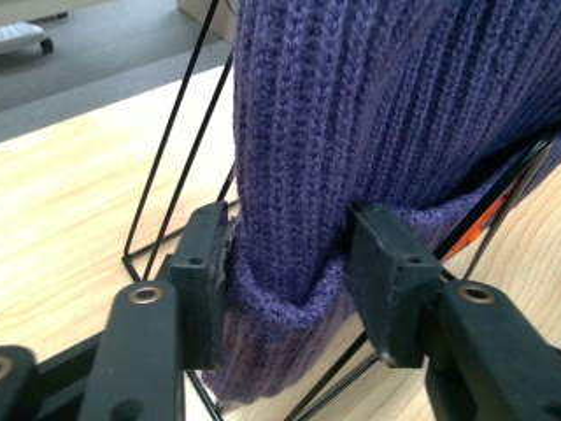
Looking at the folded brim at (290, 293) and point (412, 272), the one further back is the folded brim at (290, 293).
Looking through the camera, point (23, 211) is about 11.5 inches away.
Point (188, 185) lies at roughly 12.9 inches from the camera.
